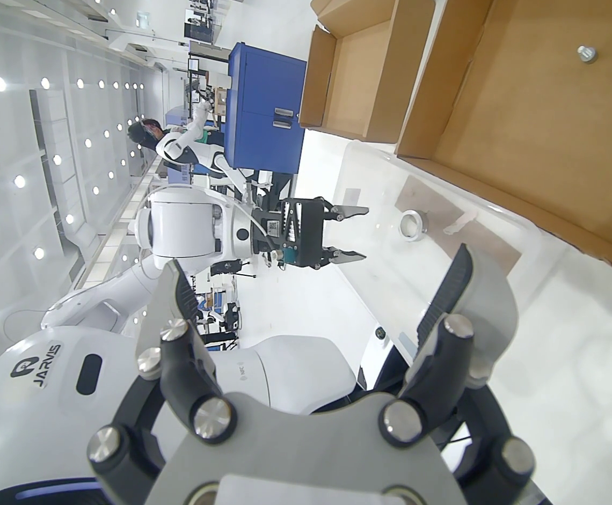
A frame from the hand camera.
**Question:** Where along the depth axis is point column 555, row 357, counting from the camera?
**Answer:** 248 mm

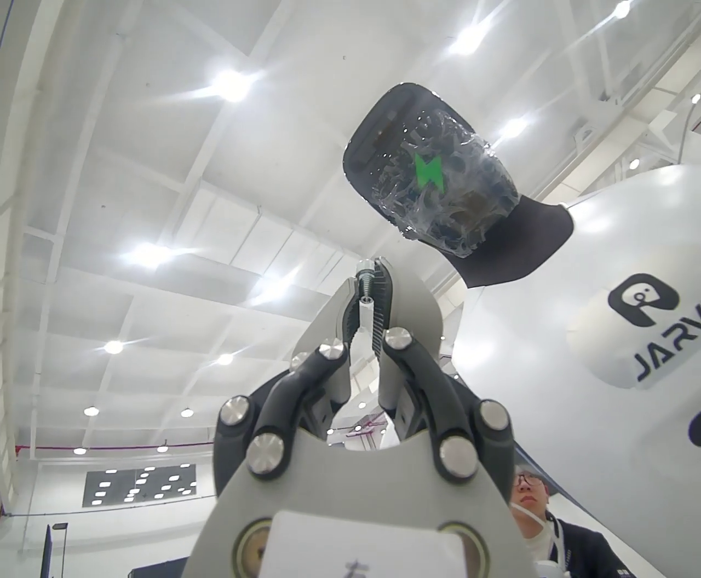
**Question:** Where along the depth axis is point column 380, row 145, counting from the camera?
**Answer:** 322 mm

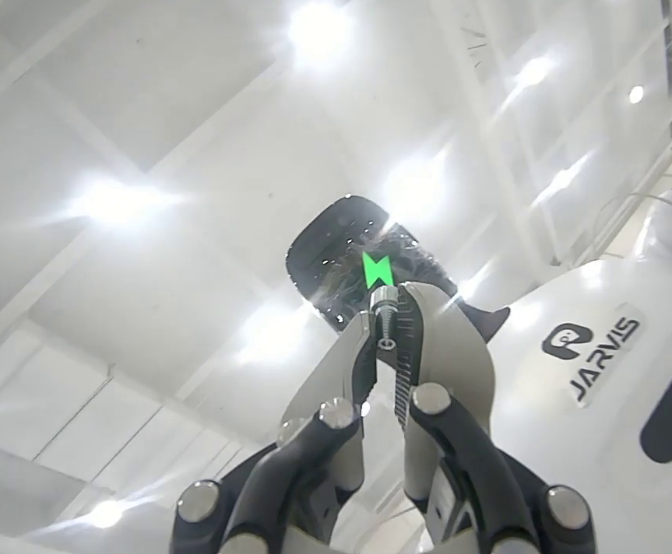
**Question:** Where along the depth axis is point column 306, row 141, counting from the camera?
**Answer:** 3674 mm

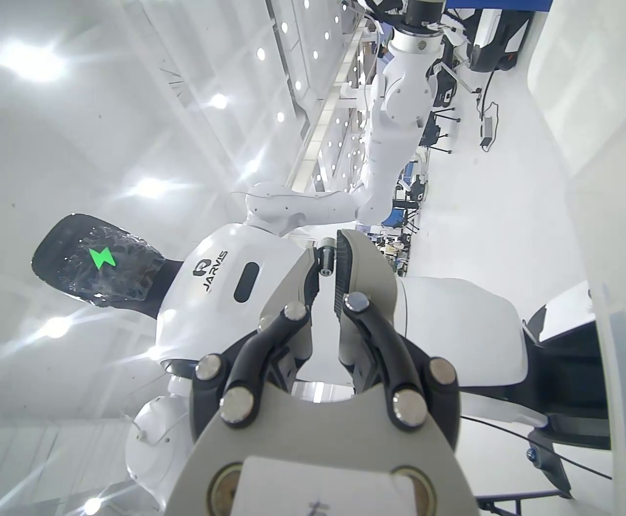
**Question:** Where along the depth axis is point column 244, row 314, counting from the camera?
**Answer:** 354 mm

